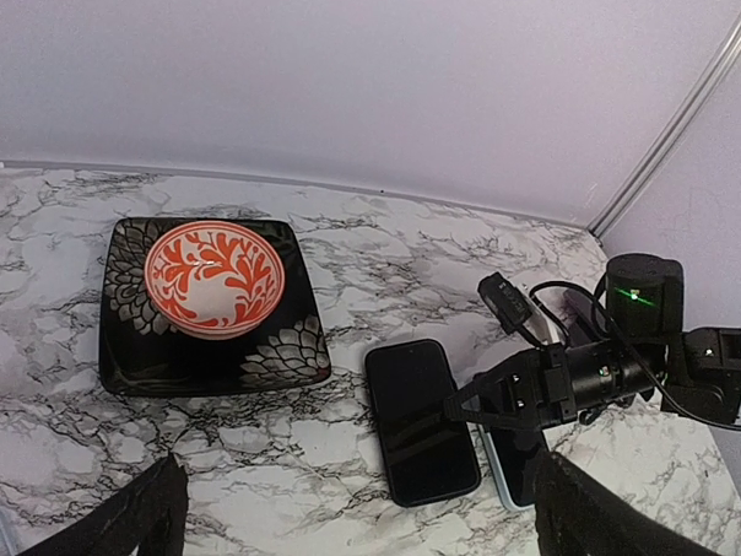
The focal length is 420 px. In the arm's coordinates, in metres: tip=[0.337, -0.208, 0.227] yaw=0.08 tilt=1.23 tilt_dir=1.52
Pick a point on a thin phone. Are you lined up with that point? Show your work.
Thin phone: at (431, 467)
Where the gripper would land if lowered straight down: (254, 550)
Offset right in the picture ~ 0.141 m
Offset up in the picture ~ 0.077 m
Picture right, in the arm's axes = (cos(yaw), sin(yaw)) = (cos(0.08), sin(0.08)) = (0.997, 0.080)
Picture up, in the arm's axes = (-sin(yaw), cos(yaw)) = (-0.080, 0.997)
Move = offset right * picture right + offset up * picture up = 0.141 * (0.997, 0.080) + 0.077 * (-0.080, 0.997) = (0.134, 0.088) m
Goal = tip + move = (0.337, -0.208) + (0.134, 0.088) = (0.471, -0.120) m
Length of the move = sqrt(0.134**2 + 0.088**2) = 0.160 m
Lined up (within 0.02 m)? 0.160 >= 0.02, so no
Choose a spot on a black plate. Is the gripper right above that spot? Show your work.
Black plate: at (150, 359)
Where the gripper would land if lowered straight down: (254, 550)
Offset right in the picture ~ -0.104 m
Offset up in the picture ~ 0.134 m
Picture right, in the arm's axes = (cos(yaw), sin(yaw)) = (cos(0.08), sin(0.08)) = (0.997, 0.080)
Picture up, in the arm's axes = (-sin(yaw), cos(yaw)) = (-0.080, 0.997)
Move = offset right * picture right + offset up * picture up = -0.104 * (0.997, 0.080) + 0.134 * (-0.080, 0.997) = (-0.114, 0.125) m
Goal = tip + move = (0.337, -0.208) + (-0.114, 0.125) = (0.223, -0.083) m
Length of the move = sqrt((-0.114)**2 + 0.125**2) = 0.169 m
Lined up (within 0.02 m)? 0.169 >= 0.02, so no
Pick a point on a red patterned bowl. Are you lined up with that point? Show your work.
Red patterned bowl: at (214, 274)
Where the gripper would land if lowered straight down: (254, 550)
Offset right in the picture ~ -0.069 m
Offset up in the picture ~ 0.224 m
Picture right, in the arm's axes = (cos(yaw), sin(yaw)) = (cos(0.08), sin(0.08)) = (0.997, 0.080)
Picture up, in the arm's axes = (-sin(yaw), cos(yaw)) = (-0.080, 0.997)
Move = offset right * picture right + offset up * picture up = -0.069 * (0.997, 0.080) + 0.224 * (-0.080, 0.997) = (-0.087, 0.218) m
Goal = tip + move = (0.337, -0.208) + (-0.087, 0.218) = (0.250, 0.010) m
Length of the move = sqrt((-0.087)**2 + 0.218**2) = 0.235 m
Lined up (within 0.02 m)? 0.235 >= 0.02, so no
